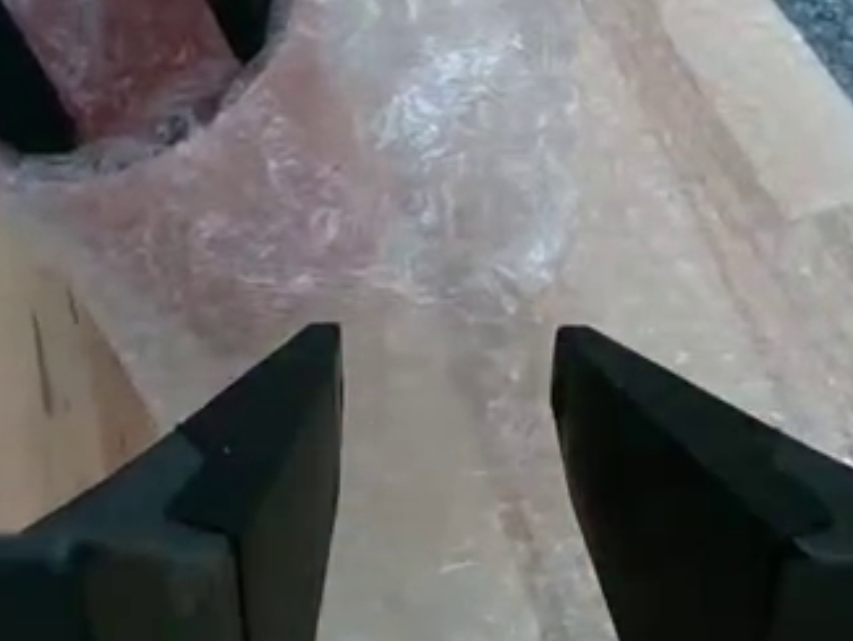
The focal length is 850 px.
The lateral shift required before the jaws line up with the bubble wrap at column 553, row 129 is 4.7 cm right.
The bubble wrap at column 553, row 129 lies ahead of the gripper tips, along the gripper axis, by 18.0 cm.
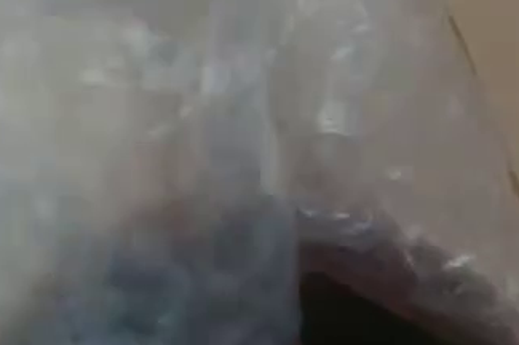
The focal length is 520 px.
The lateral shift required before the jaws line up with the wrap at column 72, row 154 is 4.6 cm left.
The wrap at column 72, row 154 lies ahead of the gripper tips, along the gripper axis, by 6.2 cm.
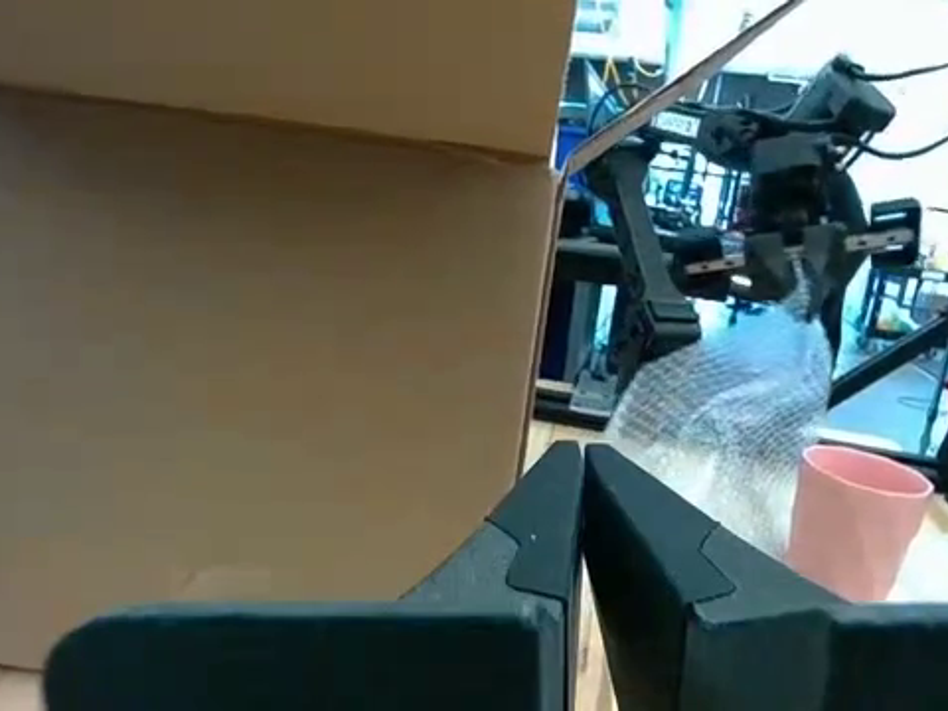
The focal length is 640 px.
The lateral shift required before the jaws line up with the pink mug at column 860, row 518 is 22.4 cm right.
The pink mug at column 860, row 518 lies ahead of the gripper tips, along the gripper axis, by 29.1 cm.
